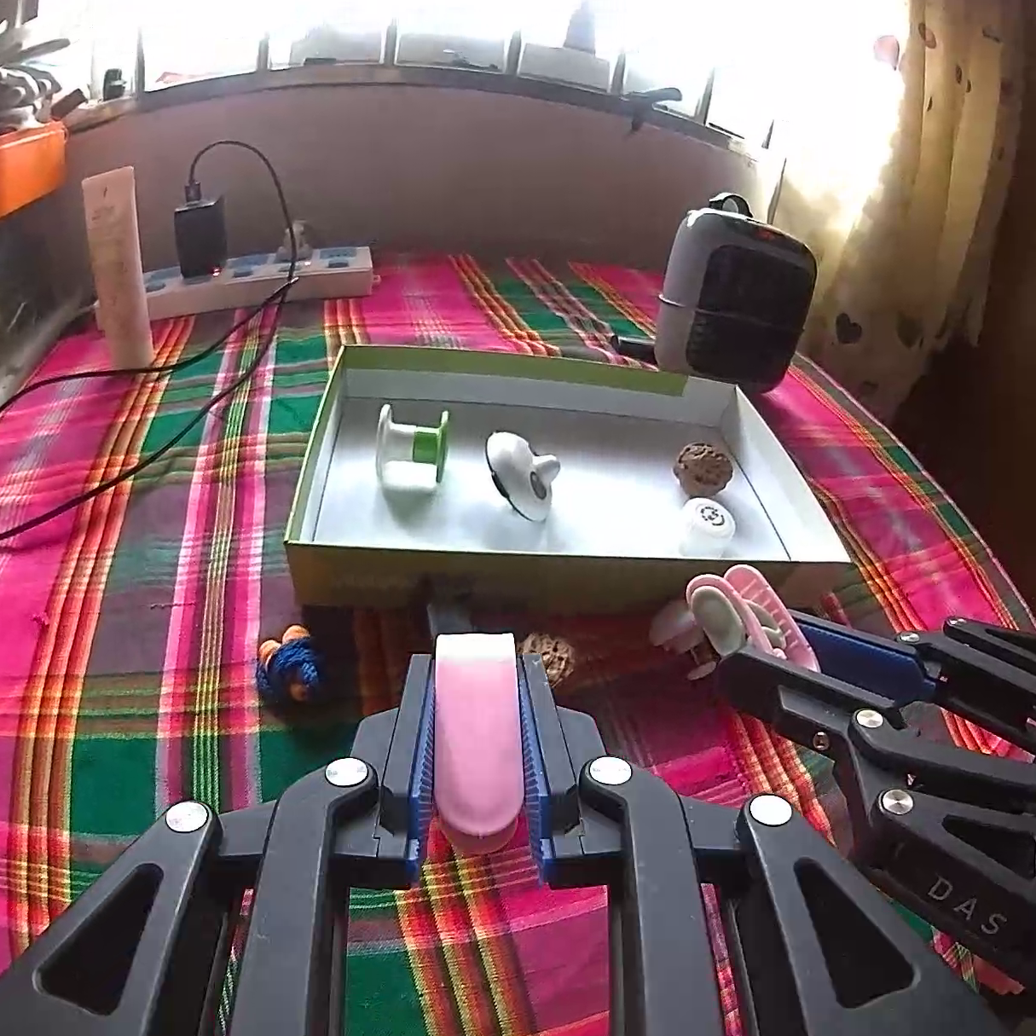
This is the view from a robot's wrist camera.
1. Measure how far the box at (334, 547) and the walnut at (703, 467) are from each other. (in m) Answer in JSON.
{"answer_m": 0.186}
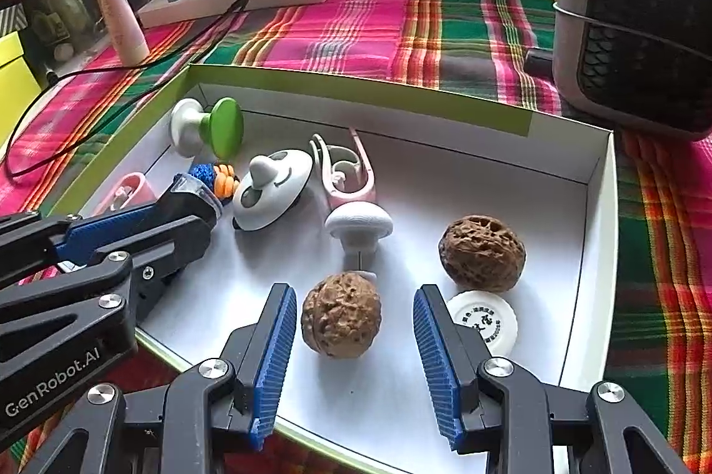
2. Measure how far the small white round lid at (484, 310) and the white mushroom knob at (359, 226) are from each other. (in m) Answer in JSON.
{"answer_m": 0.054}
